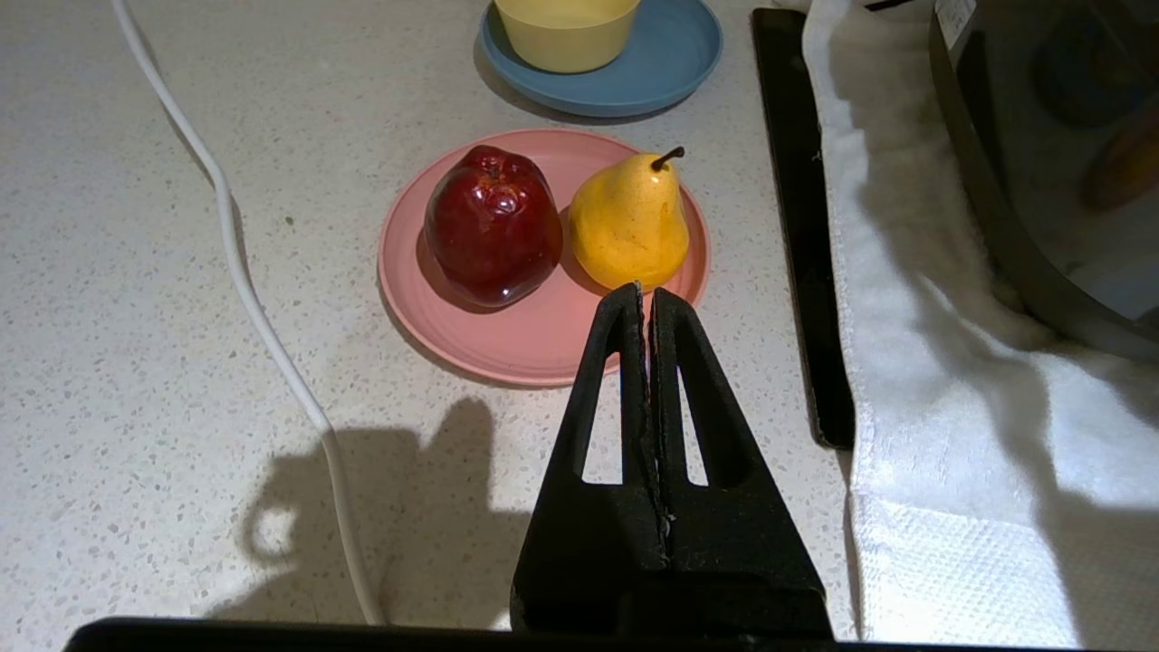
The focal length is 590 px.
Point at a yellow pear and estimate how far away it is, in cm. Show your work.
Location: (630, 221)
Opposite edges: (571, 226), (684, 217)
Apparent span = sqrt((684 - 571)**2 + (226 - 217)**2) = 113 px
Physical span ~ 6.3 cm
Distance from the camera = focal length * physical span / apparent span = 590 * 6.3 / 113 = 32.9 cm
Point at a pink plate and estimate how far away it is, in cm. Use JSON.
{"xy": [534, 334], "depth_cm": 33.7}
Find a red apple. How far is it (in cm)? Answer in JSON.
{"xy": [494, 221], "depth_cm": 28.7}
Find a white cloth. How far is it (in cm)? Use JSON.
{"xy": [914, 299], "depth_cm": 37.2}
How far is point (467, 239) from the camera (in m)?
0.292
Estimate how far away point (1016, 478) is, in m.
0.305
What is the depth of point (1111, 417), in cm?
32.3
